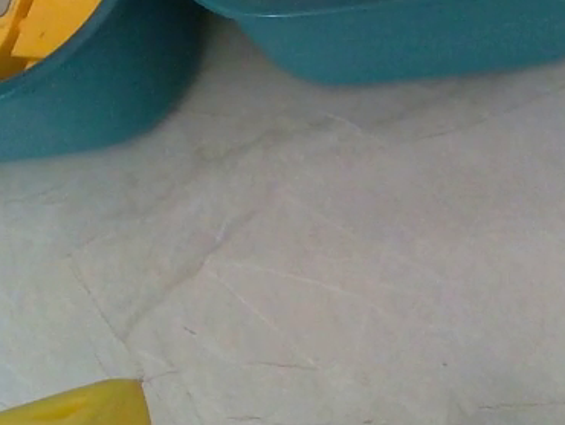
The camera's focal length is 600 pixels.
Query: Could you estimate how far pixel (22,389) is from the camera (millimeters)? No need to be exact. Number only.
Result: 228
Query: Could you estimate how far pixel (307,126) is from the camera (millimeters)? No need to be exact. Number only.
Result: 222
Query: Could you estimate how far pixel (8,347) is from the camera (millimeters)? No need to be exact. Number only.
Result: 235
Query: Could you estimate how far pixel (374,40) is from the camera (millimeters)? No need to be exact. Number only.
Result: 175
